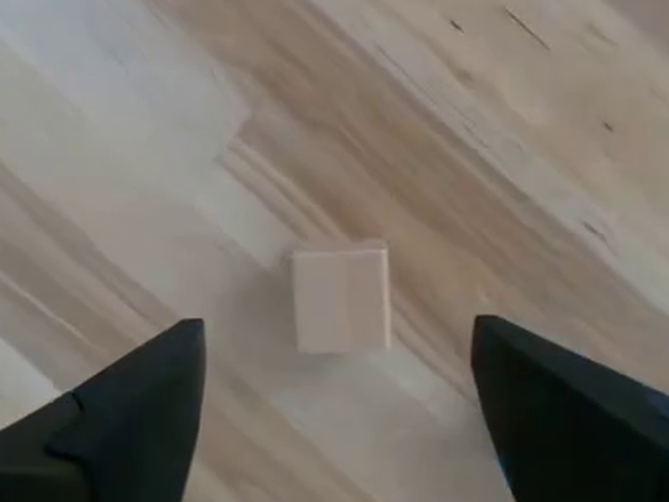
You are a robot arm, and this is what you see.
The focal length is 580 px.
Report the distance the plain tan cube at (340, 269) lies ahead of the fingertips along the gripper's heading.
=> Around 6.0 centimeters to go.
